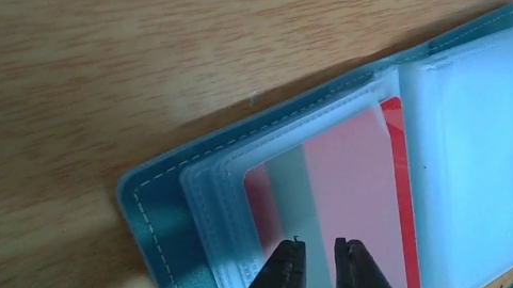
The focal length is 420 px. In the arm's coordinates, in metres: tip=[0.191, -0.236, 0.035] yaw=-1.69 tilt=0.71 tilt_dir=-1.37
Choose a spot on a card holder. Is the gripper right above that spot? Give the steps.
Card holder: pixel (157, 209)
Where the gripper would land: (284, 236)
Gap right in the picture ≈ -0.029 m
Gap up in the picture ≈ 0.015 m
Picture right, in the arm's axes = (cos(yaw), sin(yaw)) = (cos(-1.69), sin(-1.69)) = (-0.119, -0.993)
Picture up, in the arm's axes = (-sin(yaw), cos(yaw)) = (0.993, -0.119)
Move = gap right * picture right + gap up * picture up = -0.029 * (-0.119, -0.993) + 0.015 * (0.993, -0.119) = (0.018, 0.027) m
Goal = tip + move = (0.191, -0.236) + (0.018, 0.027) = (0.209, -0.209) m
Length of the move = sqrt(0.018^2 + 0.027^2) = 0.032 m
Lined up (within 0.02 m)? 0.032 >= 0.02, so no
